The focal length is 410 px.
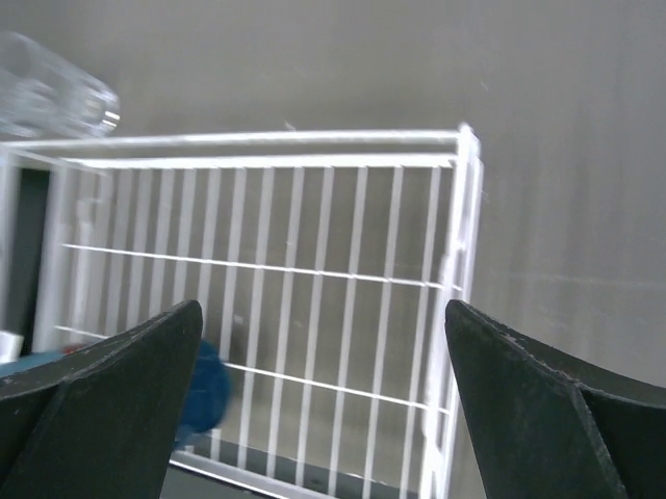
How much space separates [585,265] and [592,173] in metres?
0.066

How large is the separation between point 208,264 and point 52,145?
10.08 inches

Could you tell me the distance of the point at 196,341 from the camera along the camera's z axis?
0.141 m

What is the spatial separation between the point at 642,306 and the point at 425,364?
0.506ft

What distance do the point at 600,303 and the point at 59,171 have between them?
566mm

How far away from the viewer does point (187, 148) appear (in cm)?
41.5

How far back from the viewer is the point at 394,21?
1.119 ft

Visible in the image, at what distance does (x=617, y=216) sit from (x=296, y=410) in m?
0.295

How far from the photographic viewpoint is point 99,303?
0.451 metres

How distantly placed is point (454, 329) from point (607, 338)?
20.7 centimetres

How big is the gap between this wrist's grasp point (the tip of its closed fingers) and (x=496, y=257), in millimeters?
203

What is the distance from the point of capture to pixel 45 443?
0.066 m

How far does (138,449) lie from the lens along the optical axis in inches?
3.89

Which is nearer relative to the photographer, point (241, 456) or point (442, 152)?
point (442, 152)

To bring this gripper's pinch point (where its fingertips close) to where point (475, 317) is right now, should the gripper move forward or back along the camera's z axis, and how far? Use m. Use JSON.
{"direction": "back", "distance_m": 0.026}

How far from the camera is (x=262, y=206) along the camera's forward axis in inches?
14.98

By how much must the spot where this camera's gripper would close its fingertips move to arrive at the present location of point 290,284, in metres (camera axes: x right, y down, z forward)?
(-0.034, 0.008, 0.218)

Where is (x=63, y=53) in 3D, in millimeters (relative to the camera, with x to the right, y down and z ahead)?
(-325, -242, 488)

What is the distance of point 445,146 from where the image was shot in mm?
323

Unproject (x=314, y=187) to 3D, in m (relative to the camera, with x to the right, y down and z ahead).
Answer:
(-0.016, -0.058, 0.362)

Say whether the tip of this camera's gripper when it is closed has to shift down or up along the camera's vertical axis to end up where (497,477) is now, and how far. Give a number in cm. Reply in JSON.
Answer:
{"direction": "down", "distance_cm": 3.8}

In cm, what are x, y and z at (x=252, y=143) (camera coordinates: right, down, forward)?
(-7.7, -10.4, 38.8)

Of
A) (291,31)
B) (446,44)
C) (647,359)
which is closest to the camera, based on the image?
(647,359)

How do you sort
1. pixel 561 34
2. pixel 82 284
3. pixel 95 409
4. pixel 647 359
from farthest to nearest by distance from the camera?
1. pixel 82 284
2. pixel 561 34
3. pixel 647 359
4. pixel 95 409

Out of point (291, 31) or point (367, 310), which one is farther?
point (291, 31)

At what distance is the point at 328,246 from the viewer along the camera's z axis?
356mm

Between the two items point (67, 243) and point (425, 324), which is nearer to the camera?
point (425, 324)
